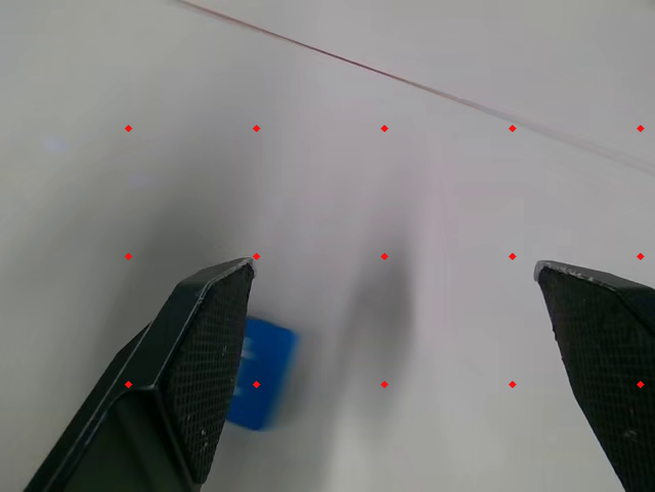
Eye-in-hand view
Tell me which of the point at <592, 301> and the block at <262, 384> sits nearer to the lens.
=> point at <592, 301>
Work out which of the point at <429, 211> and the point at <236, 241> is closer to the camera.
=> point at <236, 241>
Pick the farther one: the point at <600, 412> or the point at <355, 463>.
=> point at <355, 463>
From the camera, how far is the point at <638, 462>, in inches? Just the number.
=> 2.6
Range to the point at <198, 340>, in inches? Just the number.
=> 2.7
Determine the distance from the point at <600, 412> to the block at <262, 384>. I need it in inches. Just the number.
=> 3.5
